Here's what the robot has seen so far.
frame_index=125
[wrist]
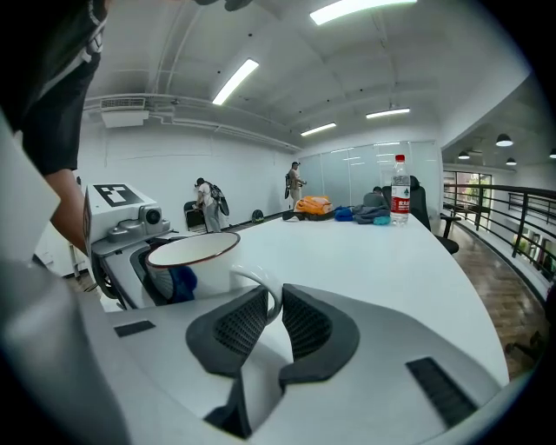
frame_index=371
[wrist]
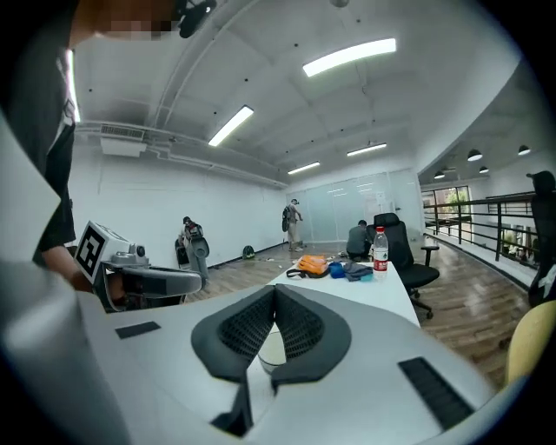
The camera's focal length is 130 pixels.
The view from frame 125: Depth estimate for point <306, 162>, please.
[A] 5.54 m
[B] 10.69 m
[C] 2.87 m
A
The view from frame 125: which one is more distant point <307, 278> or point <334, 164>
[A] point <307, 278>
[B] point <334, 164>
B
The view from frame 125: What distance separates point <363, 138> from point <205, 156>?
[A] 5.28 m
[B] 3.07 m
A
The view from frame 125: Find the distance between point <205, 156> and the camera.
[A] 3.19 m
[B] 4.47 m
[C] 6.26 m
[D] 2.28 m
A
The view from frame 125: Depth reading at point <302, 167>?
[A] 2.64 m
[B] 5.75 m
B
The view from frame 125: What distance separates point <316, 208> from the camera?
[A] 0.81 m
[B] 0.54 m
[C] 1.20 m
B
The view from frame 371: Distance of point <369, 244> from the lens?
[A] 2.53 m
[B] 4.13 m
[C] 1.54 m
A
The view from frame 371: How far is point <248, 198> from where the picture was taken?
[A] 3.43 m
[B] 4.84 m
B
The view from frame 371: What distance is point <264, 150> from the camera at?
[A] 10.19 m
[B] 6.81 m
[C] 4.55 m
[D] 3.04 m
C
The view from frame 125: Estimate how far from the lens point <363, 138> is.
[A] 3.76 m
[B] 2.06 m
A
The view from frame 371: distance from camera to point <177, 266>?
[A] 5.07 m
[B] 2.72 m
B
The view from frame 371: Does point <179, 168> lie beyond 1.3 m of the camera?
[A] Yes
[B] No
A
